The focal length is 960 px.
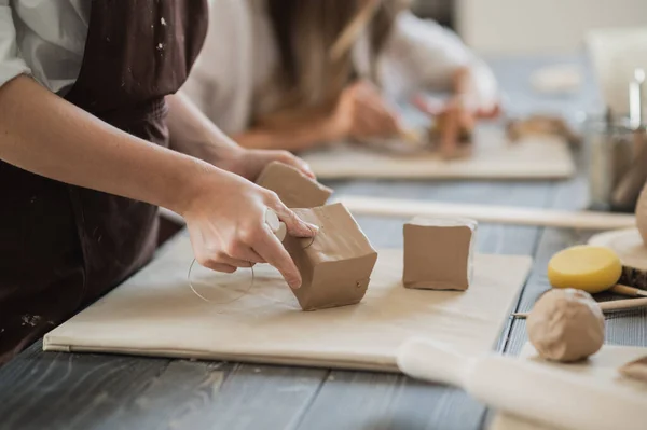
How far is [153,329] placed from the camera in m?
1.04

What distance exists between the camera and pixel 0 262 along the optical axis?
118 cm

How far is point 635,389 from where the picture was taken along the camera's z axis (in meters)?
0.85

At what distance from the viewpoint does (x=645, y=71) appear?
5.56 feet

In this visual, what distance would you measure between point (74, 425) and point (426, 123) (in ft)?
5.00

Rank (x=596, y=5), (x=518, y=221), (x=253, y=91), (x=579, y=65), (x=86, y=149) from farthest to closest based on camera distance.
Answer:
1. (x=596, y=5)
2. (x=579, y=65)
3. (x=253, y=91)
4. (x=518, y=221)
5. (x=86, y=149)

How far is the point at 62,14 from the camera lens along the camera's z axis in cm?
111

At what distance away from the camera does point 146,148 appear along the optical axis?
3.36 feet

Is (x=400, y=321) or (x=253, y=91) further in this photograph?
(x=253, y=91)

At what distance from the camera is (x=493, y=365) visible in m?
0.82

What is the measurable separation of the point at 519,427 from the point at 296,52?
4.73 feet

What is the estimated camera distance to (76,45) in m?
1.14

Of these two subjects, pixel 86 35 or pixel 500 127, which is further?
pixel 500 127

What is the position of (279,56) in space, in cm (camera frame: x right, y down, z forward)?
(-10, -36, 217)

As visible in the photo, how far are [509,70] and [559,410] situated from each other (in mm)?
2242

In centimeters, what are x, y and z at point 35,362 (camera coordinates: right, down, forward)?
(-30, 15, 100)

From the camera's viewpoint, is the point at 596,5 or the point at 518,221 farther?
the point at 596,5

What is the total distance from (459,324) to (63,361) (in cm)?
42

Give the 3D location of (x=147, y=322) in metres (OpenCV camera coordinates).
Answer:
(-0.20, 0.12, 1.07)

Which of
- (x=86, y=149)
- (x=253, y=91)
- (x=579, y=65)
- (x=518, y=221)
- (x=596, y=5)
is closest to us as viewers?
(x=86, y=149)

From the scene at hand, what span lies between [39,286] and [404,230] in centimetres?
46

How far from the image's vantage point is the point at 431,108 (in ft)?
6.94

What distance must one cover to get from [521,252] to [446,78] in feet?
4.04
